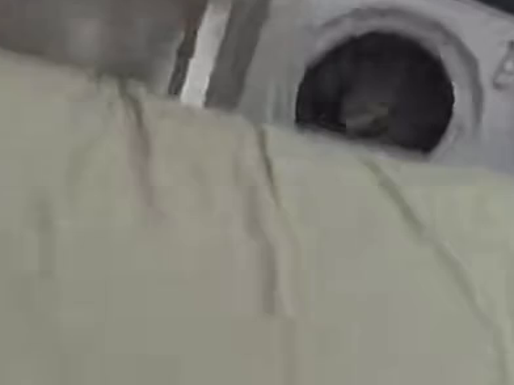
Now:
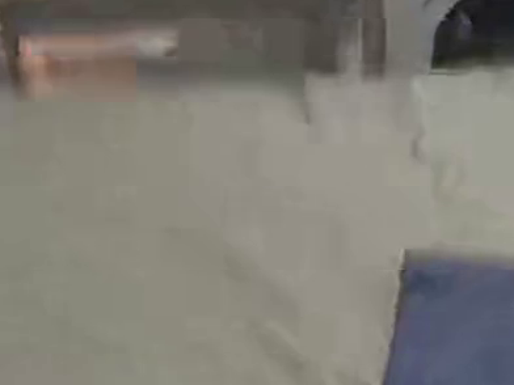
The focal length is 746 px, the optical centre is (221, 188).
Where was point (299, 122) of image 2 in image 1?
[129, 157]
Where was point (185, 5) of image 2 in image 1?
out of view
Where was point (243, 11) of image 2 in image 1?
out of view
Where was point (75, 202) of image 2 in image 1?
out of view
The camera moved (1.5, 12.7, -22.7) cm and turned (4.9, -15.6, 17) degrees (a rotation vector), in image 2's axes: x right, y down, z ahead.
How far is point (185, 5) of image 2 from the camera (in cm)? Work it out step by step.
Same point in image 1: out of view, so can't triangulate
Depth by eye ≈ 150.5 cm
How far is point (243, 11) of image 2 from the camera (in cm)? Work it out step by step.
Same point in image 1: out of view, so can't triangulate
Depth by eye ≈ 153.0 cm
